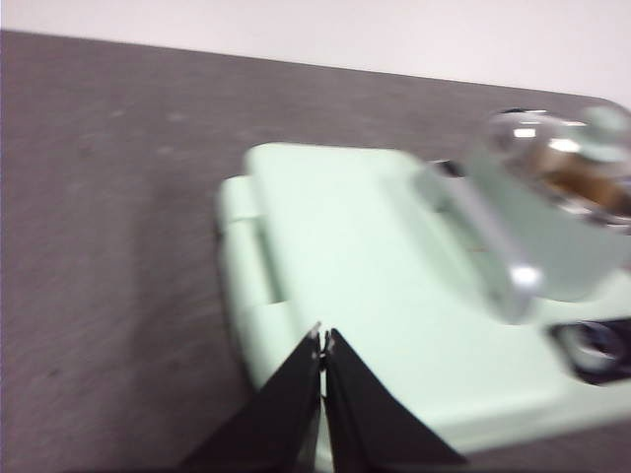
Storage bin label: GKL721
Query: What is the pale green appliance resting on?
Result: It is resting on a dark, brownish-grey surface.
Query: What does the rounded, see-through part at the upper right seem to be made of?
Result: It seems to be made of clear plastic or glass.
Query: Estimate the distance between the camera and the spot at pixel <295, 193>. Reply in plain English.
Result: The depth of the spot at pixel <295, 193> is 13.5 inches.
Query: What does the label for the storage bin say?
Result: The storage bin label says GKL721.
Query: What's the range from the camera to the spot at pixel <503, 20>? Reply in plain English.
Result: The spot at pixel <503, 20> lies at roughly 31.7 inches from the camera.
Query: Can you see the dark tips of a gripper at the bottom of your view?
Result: Yes, you can.
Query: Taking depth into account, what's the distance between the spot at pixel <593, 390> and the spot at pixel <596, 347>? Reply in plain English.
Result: The spot at pixel <596, 347> lies at a distance from the spot at pixel <593, 390> of about 1.3 inches.
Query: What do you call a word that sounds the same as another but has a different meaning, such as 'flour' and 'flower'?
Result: It is called a homophone.
